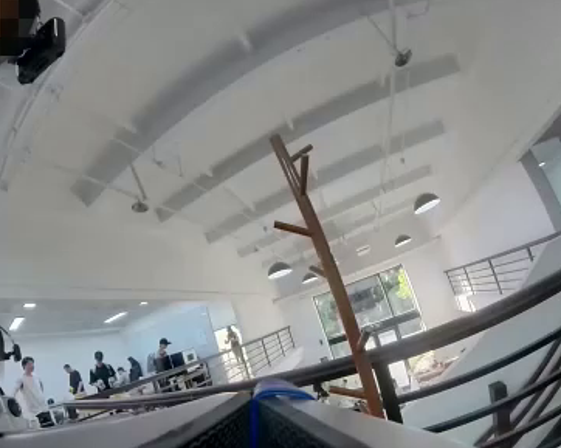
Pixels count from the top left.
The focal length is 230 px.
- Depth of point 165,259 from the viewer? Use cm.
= 427.7
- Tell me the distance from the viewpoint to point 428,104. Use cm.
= 362.9
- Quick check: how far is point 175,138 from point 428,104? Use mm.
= 3967
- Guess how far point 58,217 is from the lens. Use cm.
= 270.9
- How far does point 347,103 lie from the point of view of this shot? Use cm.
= 342.6
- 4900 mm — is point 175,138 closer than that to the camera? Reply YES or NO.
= YES
